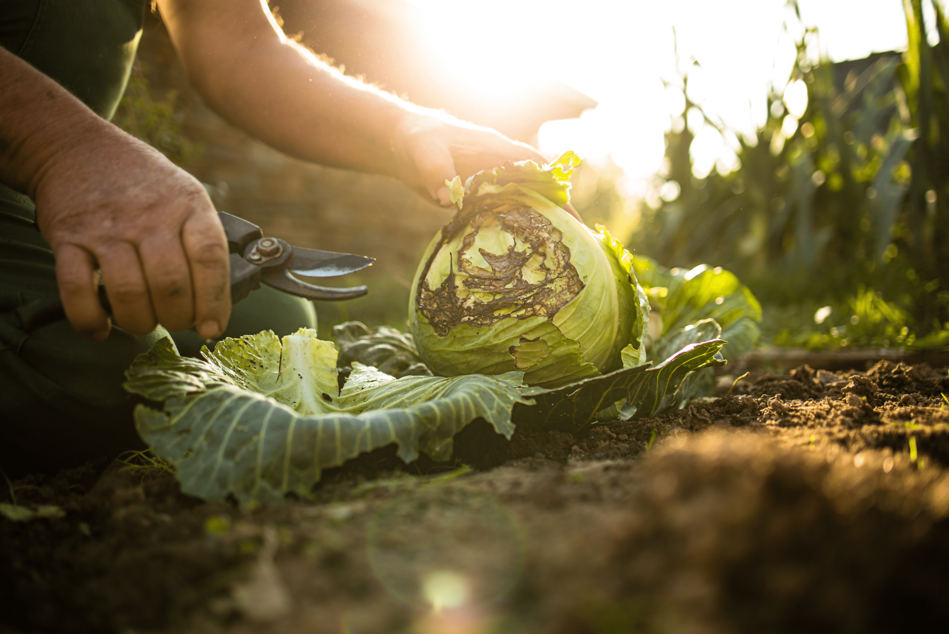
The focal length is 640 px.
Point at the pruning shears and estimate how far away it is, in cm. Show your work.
Pixel: (246, 271)
Edges: (15, 311), (371, 257)
Apparent size = sqrt((371 - 15)^2 + (311 - 257)^2) = 360 px
Real size ≈ 19.0 cm
Depth = focal length * real size / apparent size = 640 * 19.0 / 360 = 33.8 cm
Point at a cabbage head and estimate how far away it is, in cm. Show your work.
Pixel: (525, 285)
Edges: (436, 235), (644, 355)
Apparent size = sqrt((644 - 436)^2 + (355 - 235)^2) = 240 px
Real size ≈ 15.5 cm
Depth = focal length * real size / apparent size = 640 * 15.5 / 240 = 41.3 cm
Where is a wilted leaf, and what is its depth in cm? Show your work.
Pixel: (290, 427)
Edges: (136, 419), (527, 401)
Apparent size = sqrt((527 - 136)^2 + (419 - 401)^2) = 391 px
Real size ≈ 18.8 cm
Depth = focal length * real size / apparent size = 640 * 18.8 / 391 = 30.8 cm
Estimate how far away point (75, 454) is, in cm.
36.4
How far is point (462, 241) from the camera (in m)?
0.422
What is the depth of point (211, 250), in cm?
29.8
